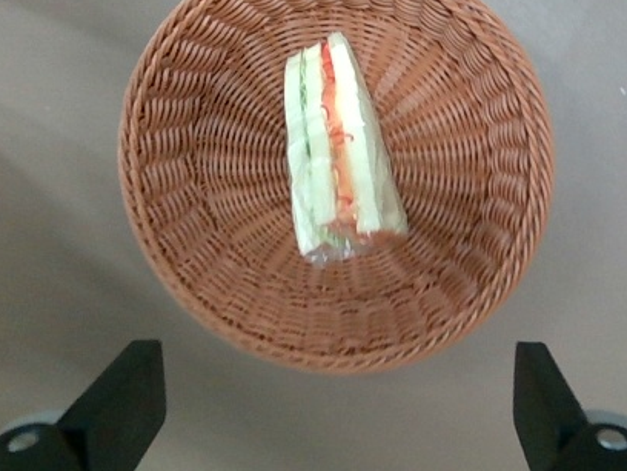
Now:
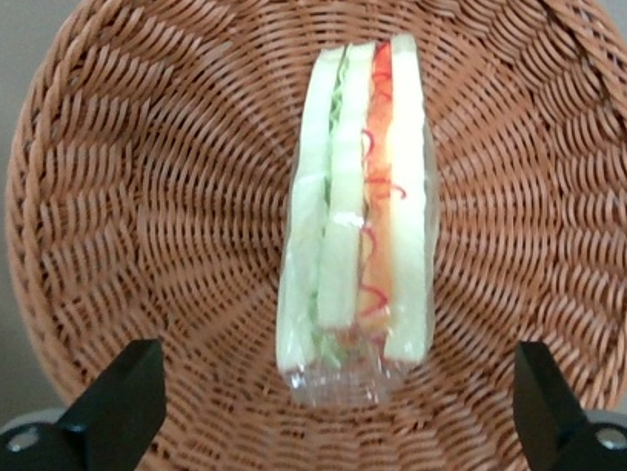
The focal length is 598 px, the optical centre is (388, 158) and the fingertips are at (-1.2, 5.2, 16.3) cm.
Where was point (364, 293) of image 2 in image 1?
[339, 200]
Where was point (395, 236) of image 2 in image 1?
[351, 164]
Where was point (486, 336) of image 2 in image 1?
[457, 214]
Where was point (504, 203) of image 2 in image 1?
[440, 123]
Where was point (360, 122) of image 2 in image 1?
[319, 100]
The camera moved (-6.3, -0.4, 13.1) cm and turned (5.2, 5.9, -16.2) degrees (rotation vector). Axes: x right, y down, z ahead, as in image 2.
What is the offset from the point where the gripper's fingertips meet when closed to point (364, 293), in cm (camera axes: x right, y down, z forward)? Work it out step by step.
Match in image 1: (339, 200)
Lens distortion: small
With the camera's turn undone = (339, 200) rotated by (-5.2, -5.9, 16.2) degrees = (258, 231)
Shift in x = 258 − 364 = -106 px
Pixels from centre = 258 − 388 = -130 px
Depth = (focal length × move right − pixels from centre × move ahead) ÷ shift = (598 × (-6.3) − (-130) × 13.1) ÷ (-106) = (-3767.4 − (-1703)) ÷ (-106) = -2064.4 ÷ (-106) = 19.5 cm
Right of the camera = (x − centre x) × depth ÷ focal length = (364 − 388) × 19.5 ÷ 598 = -0.8 cm
Down from the camera = (y − centre y) × depth ÷ focal length = (293 − 158) × 19.5 ÷ 598 = 4.4 cm
From the fingertips = (right, down, depth) − fingertips = (-0.8, 4.4, 19.5) − (-1.2, 5.2, 16.3) = (0.4, -0.8, 3.2) cm
Would closing now pinch that exact spot? no
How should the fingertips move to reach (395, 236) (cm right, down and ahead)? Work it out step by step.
Match in image 1: (351, 164)
Lens distortion: small
With the camera's turn undone = (351, 164) rotated by (-5.2, -5.9, 16.2) degrees = (281, 199)
Shift in x = 281 − 395 = -114 px
Pixels from centre = 281 − 388 = -107 px
Depth = (focal length × move right − pixels from centre × move ahead) ÷ shift = (598 × (-6.3) − (-107) × 13.1) ÷ (-114) = (-3767.4 − (-1401.7)) ÷ (-114) = -2365.7 ÷ (-114) = 20.8 cm
Right of the camera = (x − centre x) × depth ÷ focal length = (395 − 388) × 20.8 ÷ 598 = 0.2 cm
Down from the camera = (y − centre y) × depth ÷ focal length = (236 − 158) × 20.8 ÷ 598 = 2.7 cm
From the fingertips = (right, down, depth) − fingertips = (0.2, 2.7, 20.8) − (-1.2, 5.2, 16.3) = (1.4, -2.5, 4.5) cm
Would closing now pinch that exact spot? no
